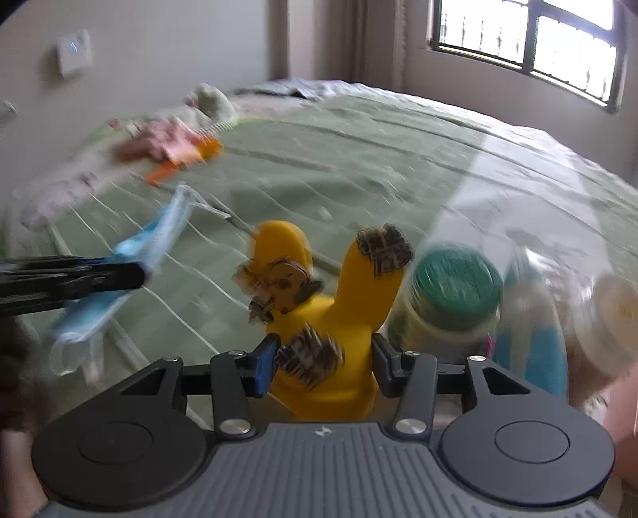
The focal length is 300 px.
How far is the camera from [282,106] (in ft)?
2.573

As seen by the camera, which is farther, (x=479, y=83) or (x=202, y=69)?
(x=479, y=83)

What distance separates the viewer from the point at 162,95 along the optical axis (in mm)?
1013

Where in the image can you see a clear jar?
(605, 319)

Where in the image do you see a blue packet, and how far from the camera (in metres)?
(534, 351), 0.125 metres

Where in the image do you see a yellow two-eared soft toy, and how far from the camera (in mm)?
(334, 319), 132 mm

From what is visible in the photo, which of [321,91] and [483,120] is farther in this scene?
[321,91]

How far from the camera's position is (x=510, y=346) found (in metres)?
0.137

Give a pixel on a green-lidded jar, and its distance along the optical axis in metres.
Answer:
(446, 303), 0.168 metres

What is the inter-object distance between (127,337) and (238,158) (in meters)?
0.365

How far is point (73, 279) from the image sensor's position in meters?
0.128

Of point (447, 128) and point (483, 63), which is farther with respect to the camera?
point (483, 63)

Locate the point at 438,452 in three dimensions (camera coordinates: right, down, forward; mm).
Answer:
(24, 37, 51)

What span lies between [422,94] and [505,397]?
2155 millimetres

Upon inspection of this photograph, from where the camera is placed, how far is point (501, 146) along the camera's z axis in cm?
61.3

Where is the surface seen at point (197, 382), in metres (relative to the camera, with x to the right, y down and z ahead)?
(-0.039, 0.034, 0.083)

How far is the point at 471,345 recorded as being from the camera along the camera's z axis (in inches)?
7.05

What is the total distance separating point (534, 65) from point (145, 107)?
2.187 m

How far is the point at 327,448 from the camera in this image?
0.053 metres

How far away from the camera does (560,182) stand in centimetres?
49.2

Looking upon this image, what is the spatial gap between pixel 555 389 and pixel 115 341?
1.037 feet
